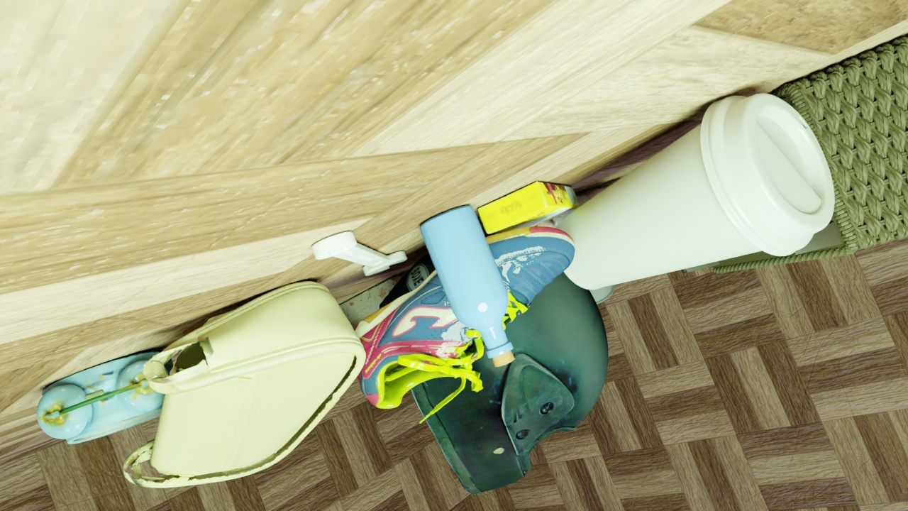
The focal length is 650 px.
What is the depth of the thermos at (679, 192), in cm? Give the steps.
Edges: (558, 224), (832, 175)
Real size across the view ≈ 24.4 cm
Size in the image = √((832 - 558)² + (224 - 175)²) = 278 px
Distance from the camera = focal length × real size / size in the image = 650 × 24.4 / 278 = 57.1 cm
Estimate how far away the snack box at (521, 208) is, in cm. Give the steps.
Edges: (481, 225), (572, 188)
Real size across the view ≈ 9.4 cm
Size in the image = √((572 - 481)² + (225 - 188)²) = 98 px
Distance from the camera = focal length × real size / size in the image = 650 × 9.4 / 98 = 62.3 cm
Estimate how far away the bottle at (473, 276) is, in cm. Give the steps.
Edges: (444, 211), (505, 365)
Real size across the view ≈ 13.5 cm
Size in the image = √((505 - 444)² + (365 - 211)²) = 166 px
Distance from the camera = focal length × real size / size in the image = 650 × 13.5 / 166 = 52.9 cm
